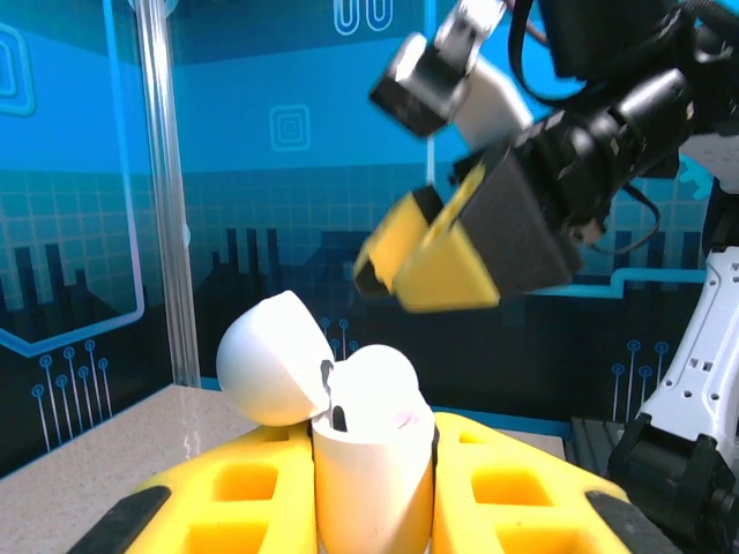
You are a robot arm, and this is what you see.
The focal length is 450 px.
Seen from the camera, the point at (545, 245) lies at a depth of 17.8 centimetres.
Between the point at (355, 150) and the case near (372, 485), the lens is nearest to the case near (372, 485).
Measured from the camera, the point at (498, 338) is 72.4 centimetres away.
The point at (140, 495) has a depth from the camera of 6.0 centimetres.
Relative to the camera, the point at (228, 196) sits at a depth of 83.4 centimetres.
In camera coordinates, the point at (23, 517) has a depth of 51.2 centimetres.
